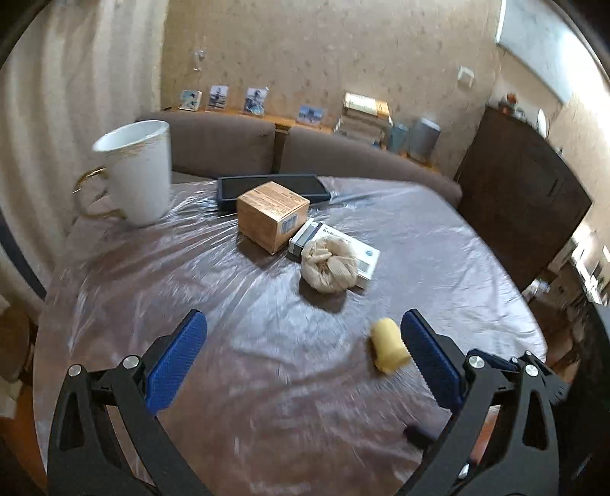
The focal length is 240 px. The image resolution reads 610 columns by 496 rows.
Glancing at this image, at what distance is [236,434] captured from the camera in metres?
0.12

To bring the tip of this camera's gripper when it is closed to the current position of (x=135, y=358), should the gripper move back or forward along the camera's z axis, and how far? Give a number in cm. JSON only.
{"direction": "back", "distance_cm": 6.9}

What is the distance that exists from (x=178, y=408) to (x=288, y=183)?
306mm

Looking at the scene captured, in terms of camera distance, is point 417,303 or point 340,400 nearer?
point 340,400

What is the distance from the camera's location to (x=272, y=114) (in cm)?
120.7

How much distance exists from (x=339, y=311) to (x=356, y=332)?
2.6 cm

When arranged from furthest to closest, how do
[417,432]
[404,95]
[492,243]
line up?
[404,95] > [492,243] > [417,432]

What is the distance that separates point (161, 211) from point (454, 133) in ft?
4.75

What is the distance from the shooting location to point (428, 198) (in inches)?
17.16

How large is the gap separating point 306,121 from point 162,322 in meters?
1.25

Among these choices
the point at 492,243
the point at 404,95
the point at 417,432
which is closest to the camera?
the point at 417,432

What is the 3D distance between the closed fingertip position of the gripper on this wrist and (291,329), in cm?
7.6

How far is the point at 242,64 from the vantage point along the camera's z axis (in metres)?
1.02

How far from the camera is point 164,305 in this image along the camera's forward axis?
18.5 cm

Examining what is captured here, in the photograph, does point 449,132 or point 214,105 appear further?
point 214,105

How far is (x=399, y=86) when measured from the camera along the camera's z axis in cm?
95.2

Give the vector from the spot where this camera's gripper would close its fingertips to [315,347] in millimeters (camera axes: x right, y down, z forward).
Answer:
(11, 50, 58)

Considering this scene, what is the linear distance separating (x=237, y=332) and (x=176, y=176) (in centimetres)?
126.6

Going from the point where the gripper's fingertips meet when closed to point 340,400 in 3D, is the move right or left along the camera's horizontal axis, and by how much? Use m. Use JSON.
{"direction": "right", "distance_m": 0.031}

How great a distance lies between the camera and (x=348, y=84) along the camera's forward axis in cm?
102.1

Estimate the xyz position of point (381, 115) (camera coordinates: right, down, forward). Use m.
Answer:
(0.386, -0.654, 0.973)

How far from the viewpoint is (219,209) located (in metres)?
0.29

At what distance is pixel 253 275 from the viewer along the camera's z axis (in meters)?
0.23

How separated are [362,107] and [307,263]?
3.518 ft

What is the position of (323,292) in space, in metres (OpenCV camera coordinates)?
(0.021, 0.044, 0.231)

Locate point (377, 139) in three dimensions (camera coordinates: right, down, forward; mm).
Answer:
(386, -564, 1076)

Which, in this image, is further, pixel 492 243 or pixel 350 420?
pixel 492 243
